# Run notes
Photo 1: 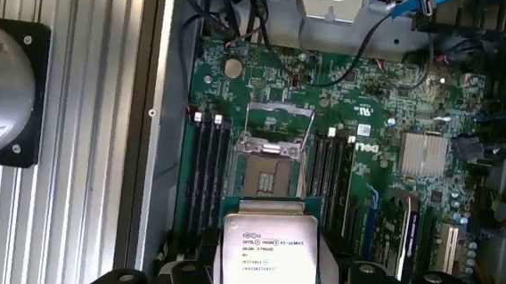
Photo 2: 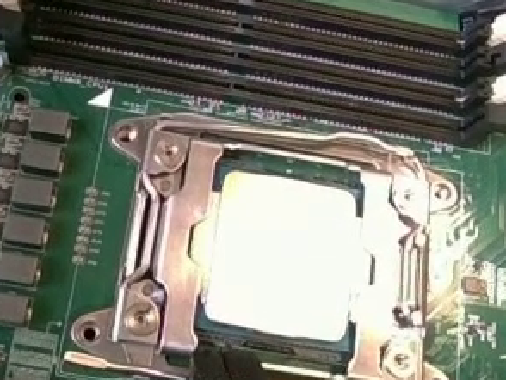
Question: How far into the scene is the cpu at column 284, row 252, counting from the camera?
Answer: about 18.0 centimetres

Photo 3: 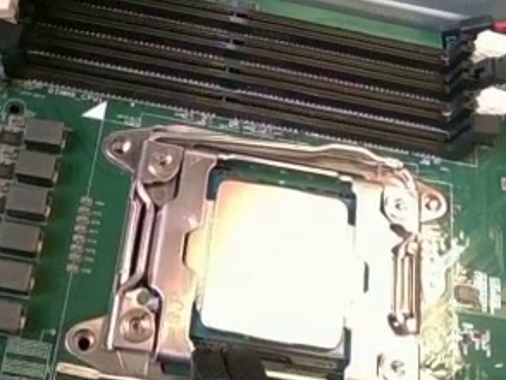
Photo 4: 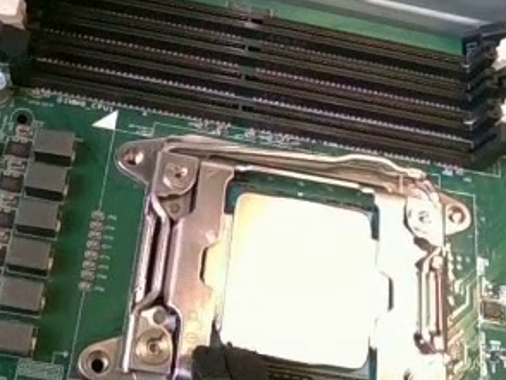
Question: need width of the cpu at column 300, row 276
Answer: about 4.5 centimetres

